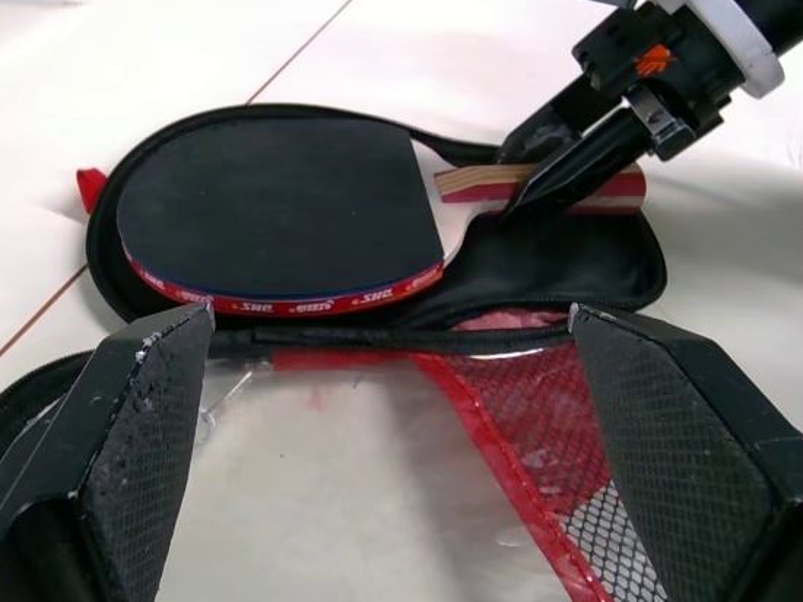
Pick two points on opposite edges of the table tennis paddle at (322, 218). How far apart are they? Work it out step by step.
Physical size ≈ 16.0 cm
Edges: (117, 218), (472, 218)
Apparent size = 472 − 117 = 355 px
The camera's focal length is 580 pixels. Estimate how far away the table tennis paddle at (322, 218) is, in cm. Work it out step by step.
Distance from the camera = focal length × physical size / apparent size = 580 × 16.0 / 355 = 26.1 cm
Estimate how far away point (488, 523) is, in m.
0.198
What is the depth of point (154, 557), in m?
0.070
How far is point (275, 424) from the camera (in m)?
0.219
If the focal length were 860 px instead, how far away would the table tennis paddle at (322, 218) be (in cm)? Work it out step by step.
Distance from the camera = focal length × physical size / apparent size = 860 × 16.0 / 355 = 38.8 cm
